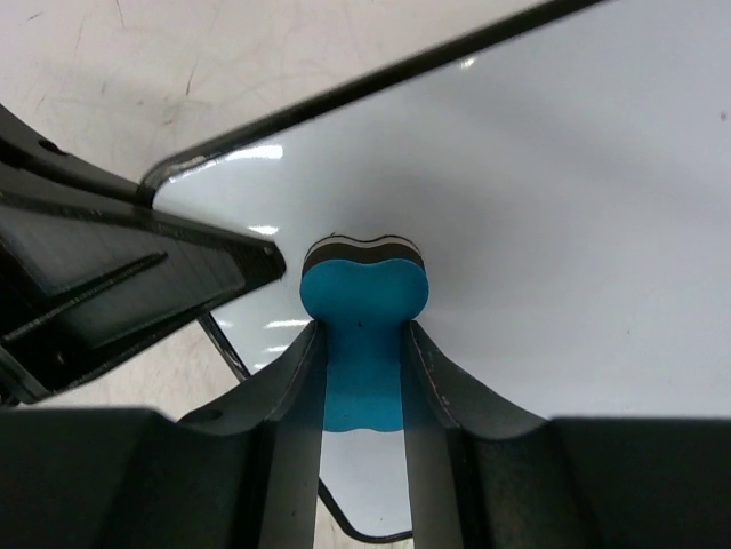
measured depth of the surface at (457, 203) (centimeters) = 13.7
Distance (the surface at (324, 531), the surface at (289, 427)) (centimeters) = 22.6
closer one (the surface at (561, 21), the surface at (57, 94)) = surface at (561, 21)
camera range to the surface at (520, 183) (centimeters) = 13.4
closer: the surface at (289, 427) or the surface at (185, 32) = surface at (289, 427)
